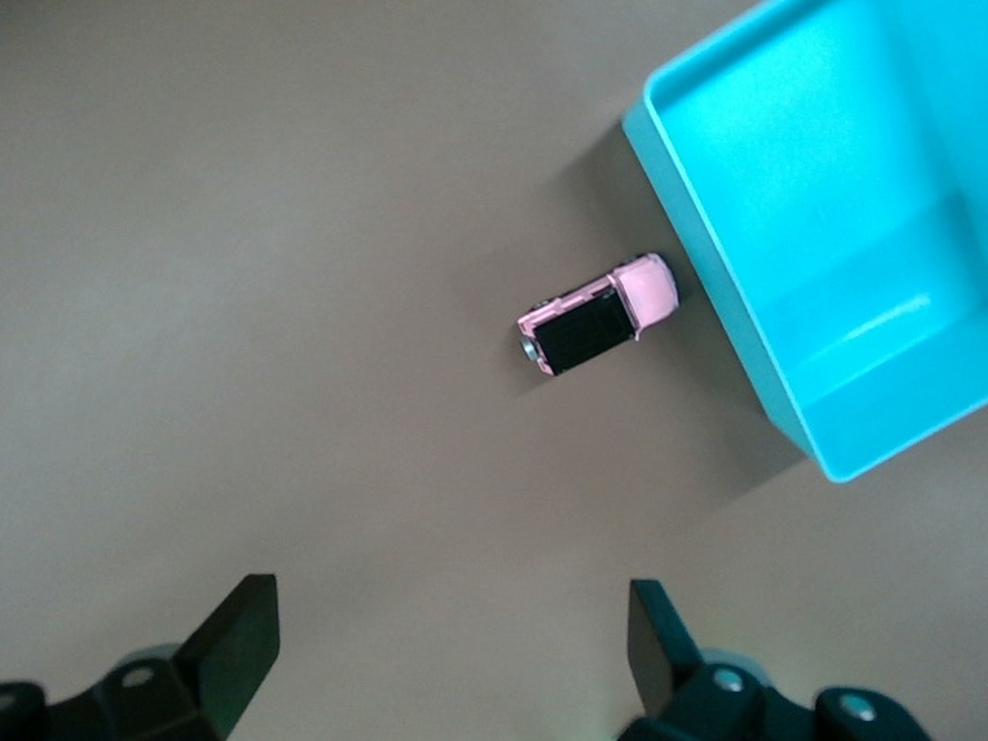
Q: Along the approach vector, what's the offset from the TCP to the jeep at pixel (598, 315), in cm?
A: 29.9 cm.
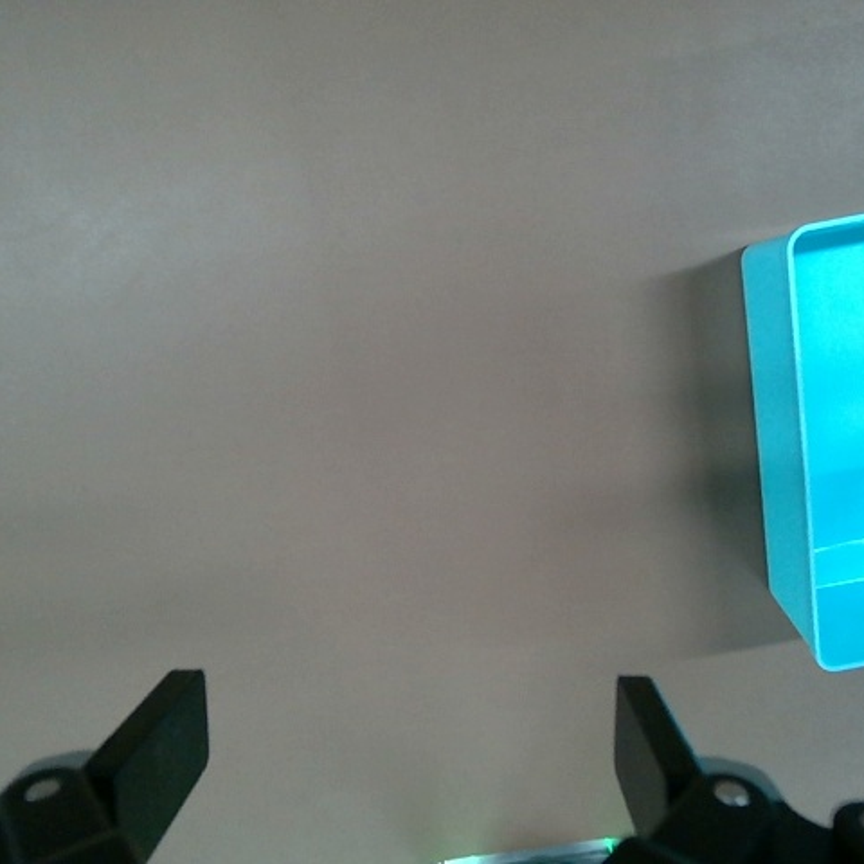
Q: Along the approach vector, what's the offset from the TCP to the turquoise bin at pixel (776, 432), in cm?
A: 36.2 cm.
